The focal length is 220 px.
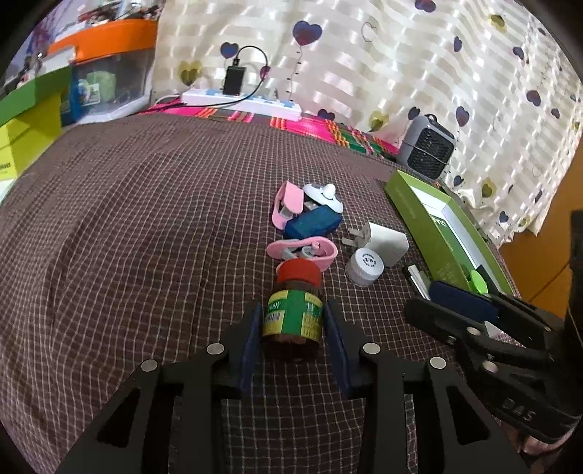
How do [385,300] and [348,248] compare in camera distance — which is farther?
[348,248]

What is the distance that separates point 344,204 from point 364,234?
2.94 inches

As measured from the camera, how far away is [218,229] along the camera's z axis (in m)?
0.164

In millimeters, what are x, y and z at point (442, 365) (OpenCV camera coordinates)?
(56, 44, 61)

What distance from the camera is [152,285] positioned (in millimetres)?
118

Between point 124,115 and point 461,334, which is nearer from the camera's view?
point 461,334

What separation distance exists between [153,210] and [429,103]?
636 mm

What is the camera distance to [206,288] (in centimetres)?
13.0

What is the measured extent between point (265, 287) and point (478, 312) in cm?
15.2

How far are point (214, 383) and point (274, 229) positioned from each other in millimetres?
130

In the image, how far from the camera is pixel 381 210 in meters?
0.257

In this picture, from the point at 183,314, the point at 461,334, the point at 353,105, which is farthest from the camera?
the point at 353,105

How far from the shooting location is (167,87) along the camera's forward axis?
1.227ft

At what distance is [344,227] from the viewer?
210 mm

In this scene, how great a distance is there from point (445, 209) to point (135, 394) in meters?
0.438

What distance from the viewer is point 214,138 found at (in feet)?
0.867

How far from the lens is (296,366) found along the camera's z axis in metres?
0.114

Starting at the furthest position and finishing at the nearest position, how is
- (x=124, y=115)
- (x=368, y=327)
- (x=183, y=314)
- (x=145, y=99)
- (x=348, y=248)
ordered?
(x=145, y=99) > (x=124, y=115) > (x=348, y=248) > (x=368, y=327) > (x=183, y=314)

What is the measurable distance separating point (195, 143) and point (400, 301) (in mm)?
282

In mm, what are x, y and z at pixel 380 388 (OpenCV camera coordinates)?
(29, 45, 58)

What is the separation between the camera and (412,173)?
39.3 centimetres

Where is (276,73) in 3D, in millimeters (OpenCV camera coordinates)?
(-33, -397, 399)

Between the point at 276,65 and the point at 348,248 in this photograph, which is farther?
the point at 276,65
